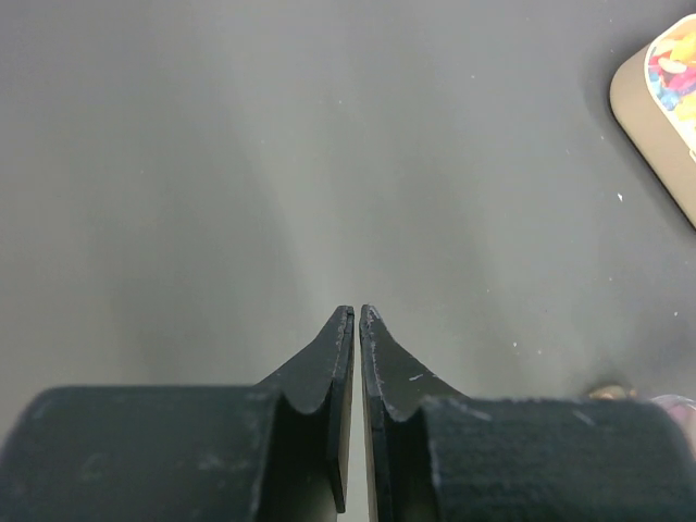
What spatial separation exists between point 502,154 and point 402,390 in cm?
30.1

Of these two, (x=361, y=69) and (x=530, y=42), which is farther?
(x=530, y=42)

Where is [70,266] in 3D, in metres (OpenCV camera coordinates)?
(-0.184, 0.003, 0.273)

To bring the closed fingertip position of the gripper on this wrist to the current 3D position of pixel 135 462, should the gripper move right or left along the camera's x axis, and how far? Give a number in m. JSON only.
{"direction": "left", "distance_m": 0.017}

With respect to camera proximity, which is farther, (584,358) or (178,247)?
(584,358)

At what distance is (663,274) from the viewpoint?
35.1cm

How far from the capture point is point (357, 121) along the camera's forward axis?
318 millimetres

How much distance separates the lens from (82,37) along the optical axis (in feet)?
0.951

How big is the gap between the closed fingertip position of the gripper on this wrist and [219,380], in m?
0.171

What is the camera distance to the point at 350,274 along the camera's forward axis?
0.999 feet

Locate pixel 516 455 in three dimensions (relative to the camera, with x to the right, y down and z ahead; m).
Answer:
(0.012, 0.014, 0.031)

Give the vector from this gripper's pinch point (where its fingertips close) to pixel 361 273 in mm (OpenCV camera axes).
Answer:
(5, -11, 157)

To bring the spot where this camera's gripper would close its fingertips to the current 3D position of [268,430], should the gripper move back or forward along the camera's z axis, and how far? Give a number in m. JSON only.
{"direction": "back", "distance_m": 0.110}

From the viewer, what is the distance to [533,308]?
1.073ft

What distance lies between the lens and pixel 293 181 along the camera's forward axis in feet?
0.999

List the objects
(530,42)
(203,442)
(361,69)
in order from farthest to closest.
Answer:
1. (530,42)
2. (361,69)
3. (203,442)

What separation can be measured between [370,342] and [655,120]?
33.8cm

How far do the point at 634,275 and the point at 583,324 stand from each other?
0.210 ft

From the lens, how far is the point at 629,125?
1.125ft

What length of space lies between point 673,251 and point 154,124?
422 millimetres

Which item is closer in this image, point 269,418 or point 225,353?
point 269,418

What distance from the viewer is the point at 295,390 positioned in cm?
7.8

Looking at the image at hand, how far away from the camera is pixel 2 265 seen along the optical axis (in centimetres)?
26.6

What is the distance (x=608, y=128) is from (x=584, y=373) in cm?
20.5

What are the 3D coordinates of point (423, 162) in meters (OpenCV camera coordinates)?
(0.053, -0.075, 0.323)

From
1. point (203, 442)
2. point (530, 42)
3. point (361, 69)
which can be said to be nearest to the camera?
point (203, 442)

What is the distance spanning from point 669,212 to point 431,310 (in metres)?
0.231
